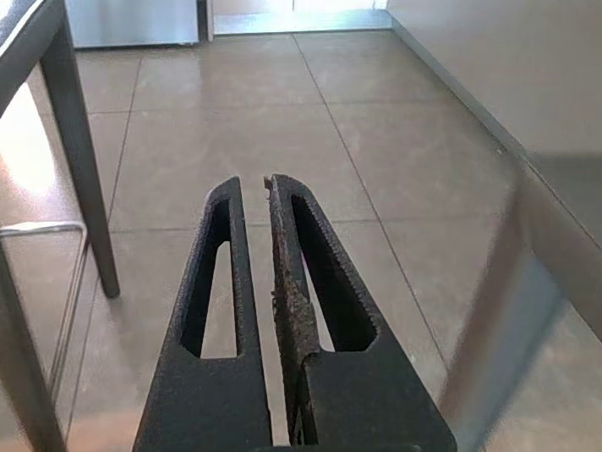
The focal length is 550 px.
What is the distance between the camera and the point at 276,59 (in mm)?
1927

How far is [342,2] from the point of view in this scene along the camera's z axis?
210.0 centimetres

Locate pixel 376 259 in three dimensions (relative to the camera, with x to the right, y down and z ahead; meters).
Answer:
(0.145, 0.066, 1.111)

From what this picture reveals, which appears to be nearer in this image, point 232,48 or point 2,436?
point 2,436

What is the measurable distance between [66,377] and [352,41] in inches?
65.72

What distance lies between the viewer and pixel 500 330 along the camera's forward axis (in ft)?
1.321

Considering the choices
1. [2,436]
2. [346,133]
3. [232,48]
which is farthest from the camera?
[232,48]

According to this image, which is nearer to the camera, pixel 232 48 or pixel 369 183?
pixel 369 183

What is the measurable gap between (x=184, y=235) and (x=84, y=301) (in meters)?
0.261

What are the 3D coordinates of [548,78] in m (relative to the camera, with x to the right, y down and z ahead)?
(0.513, -0.312, 1.209)

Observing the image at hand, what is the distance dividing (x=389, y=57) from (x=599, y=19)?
978 millimetres

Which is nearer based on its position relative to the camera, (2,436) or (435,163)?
(2,436)

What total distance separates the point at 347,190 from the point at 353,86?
0.590 m

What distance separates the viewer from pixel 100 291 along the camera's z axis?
98.9 centimetres

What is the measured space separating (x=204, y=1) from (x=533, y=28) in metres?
1.204

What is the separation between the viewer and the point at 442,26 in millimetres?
1678

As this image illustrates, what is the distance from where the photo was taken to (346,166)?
4.536 feet

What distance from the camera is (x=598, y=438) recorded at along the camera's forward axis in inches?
33.07

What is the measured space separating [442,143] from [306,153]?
1.208 ft

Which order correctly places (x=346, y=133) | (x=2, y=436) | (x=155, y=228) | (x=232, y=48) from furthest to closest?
(x=232, y=48), (x=346, y=133), (x=155, y=228), (x=2, y=436)

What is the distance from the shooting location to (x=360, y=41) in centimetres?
208.3

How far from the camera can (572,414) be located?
2.841ft

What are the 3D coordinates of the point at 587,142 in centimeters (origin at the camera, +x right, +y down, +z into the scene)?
(54.1, -16.1, 111.5)
